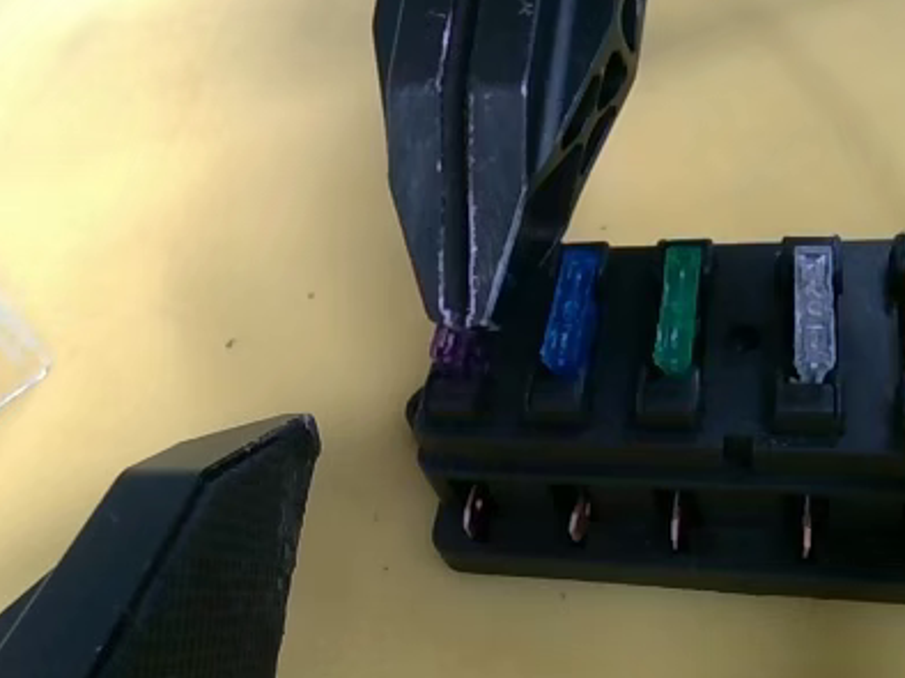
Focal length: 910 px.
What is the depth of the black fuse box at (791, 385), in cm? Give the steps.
Actual size: about 4.7 cm
Edges: (787, 241), (797, 594)
Size in the image = sqrt((797 - 787)^2 + (594 - 241)^2) = 353 px
Distance = focal length * actual size / size in the image = 910 * 4.7 / 353 = 12.1 cm
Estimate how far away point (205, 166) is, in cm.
19.2
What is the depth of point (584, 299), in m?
0.118
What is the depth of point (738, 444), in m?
0.111
